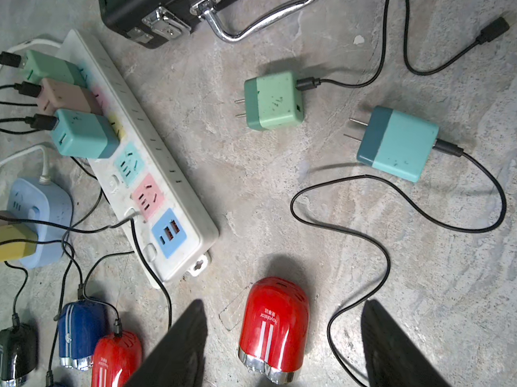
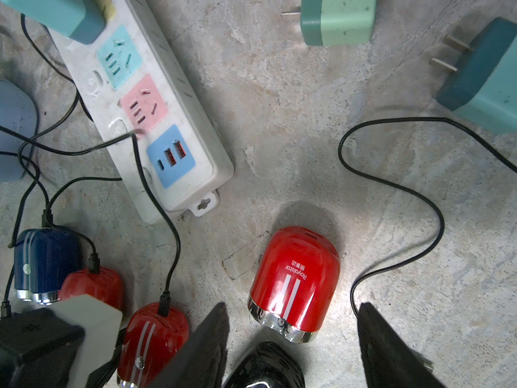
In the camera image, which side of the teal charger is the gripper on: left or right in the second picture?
left
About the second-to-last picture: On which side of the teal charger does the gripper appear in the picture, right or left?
right
